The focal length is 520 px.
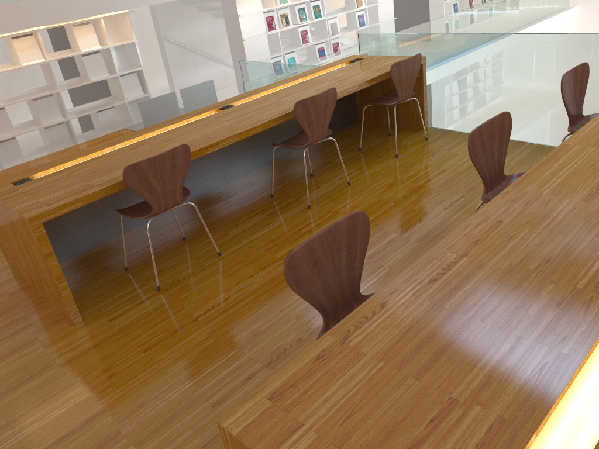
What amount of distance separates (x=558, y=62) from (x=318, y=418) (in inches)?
128

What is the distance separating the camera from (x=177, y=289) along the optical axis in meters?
2.74

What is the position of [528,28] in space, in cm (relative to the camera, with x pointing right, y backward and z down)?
(492, -1115, -420)

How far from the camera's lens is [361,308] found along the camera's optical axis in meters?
1.38

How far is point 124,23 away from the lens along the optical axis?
6344 mm

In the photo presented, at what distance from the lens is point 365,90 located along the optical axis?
4.67 metres

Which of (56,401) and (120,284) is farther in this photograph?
(120,284)

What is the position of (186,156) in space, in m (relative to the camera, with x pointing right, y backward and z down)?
(-0.58, -2.69, -0.35)

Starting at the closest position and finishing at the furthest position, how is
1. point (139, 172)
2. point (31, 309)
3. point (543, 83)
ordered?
point (139, 172) → point (31, 309) → point (543, 83)

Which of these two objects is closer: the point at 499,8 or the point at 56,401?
the point at 56,401

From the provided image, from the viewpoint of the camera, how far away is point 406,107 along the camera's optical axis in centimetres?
444

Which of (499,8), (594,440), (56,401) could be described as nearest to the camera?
(594,440)

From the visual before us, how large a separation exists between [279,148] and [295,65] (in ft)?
5.28

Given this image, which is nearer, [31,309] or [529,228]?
[529,228]

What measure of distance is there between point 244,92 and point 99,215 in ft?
11.6

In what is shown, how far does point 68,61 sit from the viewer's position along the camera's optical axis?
759 centimetres

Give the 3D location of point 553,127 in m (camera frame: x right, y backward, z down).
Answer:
(1.78, -3.64, -0.68)

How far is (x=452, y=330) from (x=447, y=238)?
0.44 meters

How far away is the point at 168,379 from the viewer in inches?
83.9

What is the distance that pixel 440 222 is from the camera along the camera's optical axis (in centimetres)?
296

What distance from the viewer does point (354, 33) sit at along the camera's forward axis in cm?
1397

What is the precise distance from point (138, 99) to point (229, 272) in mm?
4850

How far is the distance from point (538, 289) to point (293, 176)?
8.84 feet
